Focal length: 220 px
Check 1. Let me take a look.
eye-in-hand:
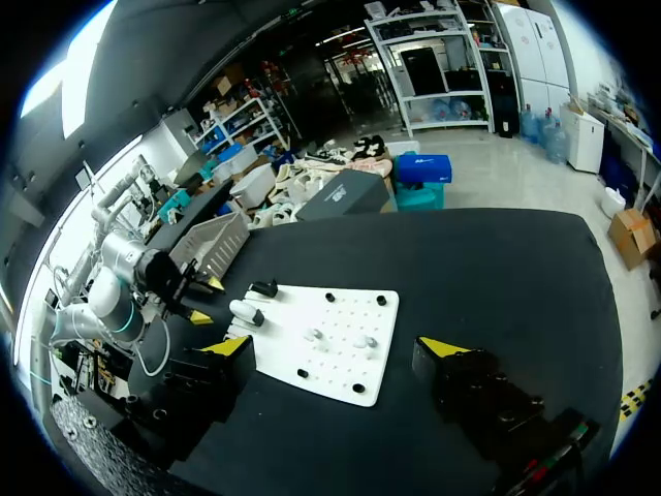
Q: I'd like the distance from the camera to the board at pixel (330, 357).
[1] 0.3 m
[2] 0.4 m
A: [1] 0.3 m
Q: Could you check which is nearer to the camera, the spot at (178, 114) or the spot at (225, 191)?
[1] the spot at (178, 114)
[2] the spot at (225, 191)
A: [2] the spot at (225, 191)
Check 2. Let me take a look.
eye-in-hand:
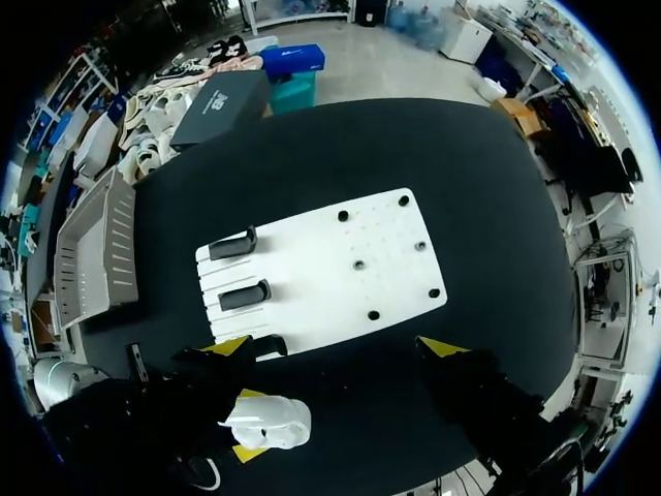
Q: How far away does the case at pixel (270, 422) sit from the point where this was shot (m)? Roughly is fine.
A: 0.1 m
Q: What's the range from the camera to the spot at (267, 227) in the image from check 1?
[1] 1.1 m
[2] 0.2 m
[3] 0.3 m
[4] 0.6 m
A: [4] 0.6 m
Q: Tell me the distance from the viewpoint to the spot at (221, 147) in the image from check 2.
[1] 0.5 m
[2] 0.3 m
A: [2] 0.3 m
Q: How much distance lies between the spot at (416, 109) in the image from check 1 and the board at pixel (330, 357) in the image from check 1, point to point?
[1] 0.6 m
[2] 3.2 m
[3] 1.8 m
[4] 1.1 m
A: [2] 3.2 m
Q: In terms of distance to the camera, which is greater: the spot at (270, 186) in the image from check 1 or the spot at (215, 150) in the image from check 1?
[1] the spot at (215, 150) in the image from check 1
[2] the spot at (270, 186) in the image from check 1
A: [1] the spot at (215, 150) in the image from check 1
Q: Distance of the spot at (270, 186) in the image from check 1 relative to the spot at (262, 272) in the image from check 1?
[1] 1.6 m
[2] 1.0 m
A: [1] 1.6 m
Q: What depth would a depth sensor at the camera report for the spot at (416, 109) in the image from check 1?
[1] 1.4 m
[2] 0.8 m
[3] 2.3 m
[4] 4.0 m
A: [3] 2.3 m
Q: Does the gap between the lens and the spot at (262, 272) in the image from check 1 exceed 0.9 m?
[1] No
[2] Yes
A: [1] No
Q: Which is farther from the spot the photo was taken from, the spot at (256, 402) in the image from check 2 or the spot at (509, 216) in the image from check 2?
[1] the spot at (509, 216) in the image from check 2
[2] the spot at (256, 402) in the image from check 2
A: [1] the spot at (509, 216) in the image from check 2
